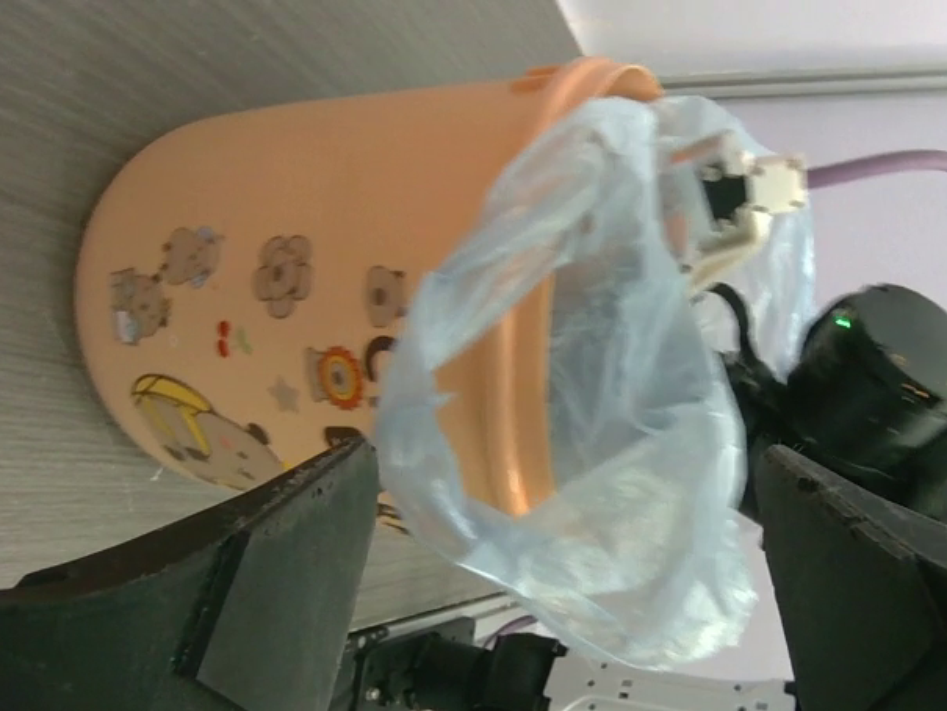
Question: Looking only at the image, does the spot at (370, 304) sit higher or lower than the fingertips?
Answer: higher

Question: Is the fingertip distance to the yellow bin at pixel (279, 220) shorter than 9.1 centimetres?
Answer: no

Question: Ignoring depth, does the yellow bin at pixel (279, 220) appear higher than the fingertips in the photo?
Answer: yes

